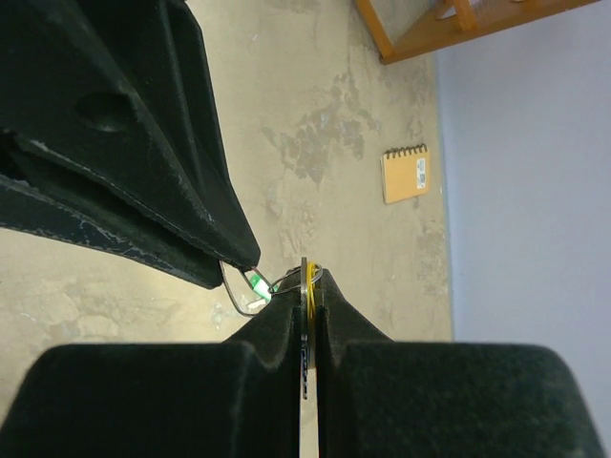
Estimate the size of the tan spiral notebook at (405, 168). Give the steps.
Real span ≈ 8.3 cm
Endpoints: (403, 148), (408, 197)
Span in the image = √((408 − 403)² + (197 − 148)²) = 49 px
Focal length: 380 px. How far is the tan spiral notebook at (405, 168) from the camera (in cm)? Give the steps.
Depth = focal length × real span ÷ span in the image = 380 × 8.3 ÷ 49 = 64.4 cm
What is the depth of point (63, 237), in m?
0.082
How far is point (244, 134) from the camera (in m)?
0.471
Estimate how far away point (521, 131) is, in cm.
58.2
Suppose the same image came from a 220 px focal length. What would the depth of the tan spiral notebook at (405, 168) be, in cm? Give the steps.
Depth = focal length × real span ÷ span in the image = 220 × 8.3 ÷ 49 = 37.3 cm
